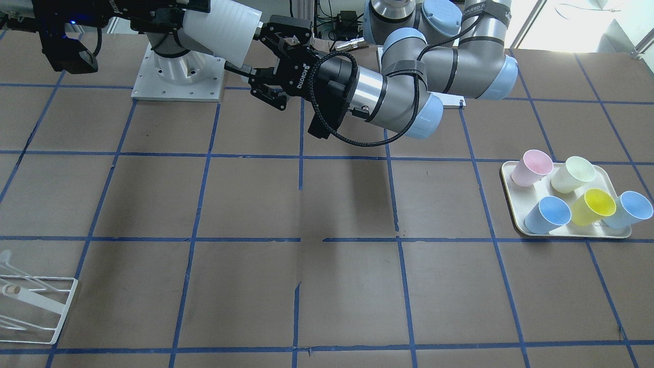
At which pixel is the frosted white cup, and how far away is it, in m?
(226, 31), 0.448 m
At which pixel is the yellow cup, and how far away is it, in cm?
(595, 204), 88.5 cm
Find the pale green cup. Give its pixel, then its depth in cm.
(577, 171), 93.3 cm
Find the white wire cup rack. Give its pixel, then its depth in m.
(30, 298), 0.648 m
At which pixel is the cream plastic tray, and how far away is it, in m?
(538, 209), 0.844 m
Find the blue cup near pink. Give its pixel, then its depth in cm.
(551, 212), 87.6 cm
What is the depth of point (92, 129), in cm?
98.2
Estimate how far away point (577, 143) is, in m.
1.036
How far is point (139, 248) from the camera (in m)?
0.827
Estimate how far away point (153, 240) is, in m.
0.833
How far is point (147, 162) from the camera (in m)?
0.941
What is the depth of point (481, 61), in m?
0.581
